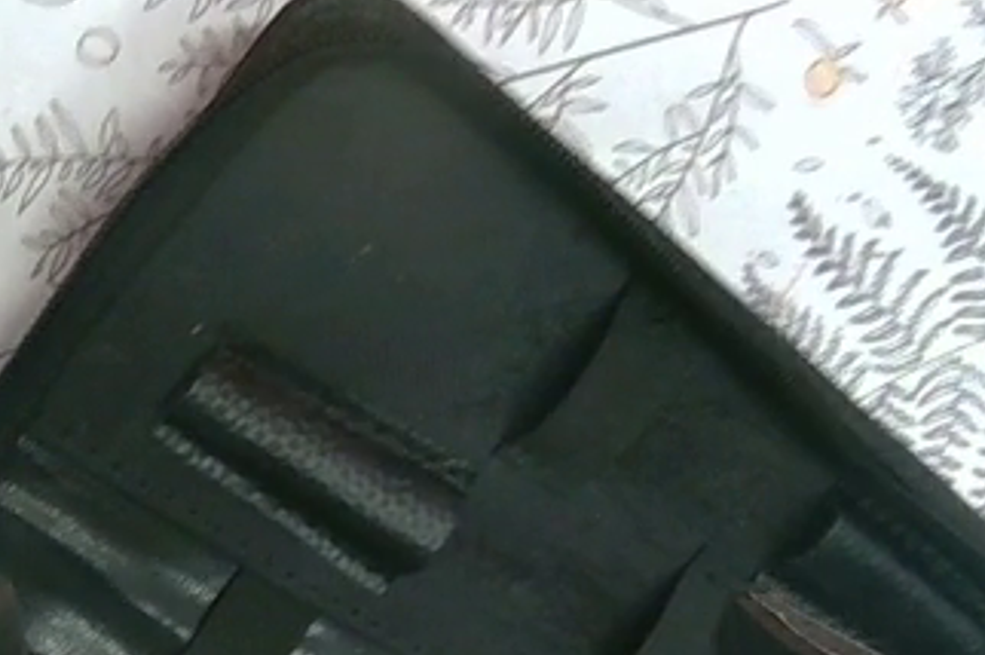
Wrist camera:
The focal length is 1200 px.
How far away from the viewer does the case at (380, 479) sit? (in centimeters) Answer in JSON.
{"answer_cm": 21.2}
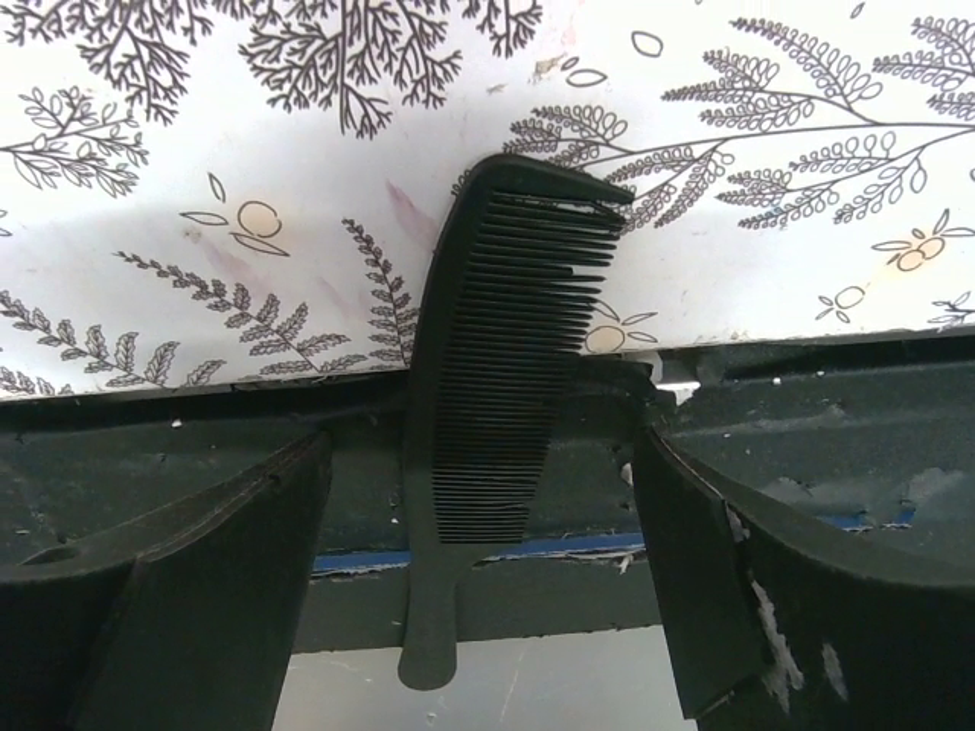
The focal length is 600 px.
How far away from the viewer does the narrow black comb at (509, 297) sit? (in centimeters) Answer in JSON.
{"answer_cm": 12.0}
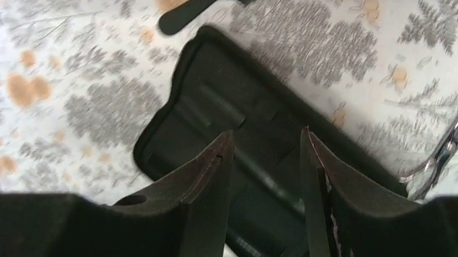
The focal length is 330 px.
How far away from the viewer does the black case at (223, 90) sit? (in centimeters) Answer in JSON.
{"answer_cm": 29.3}
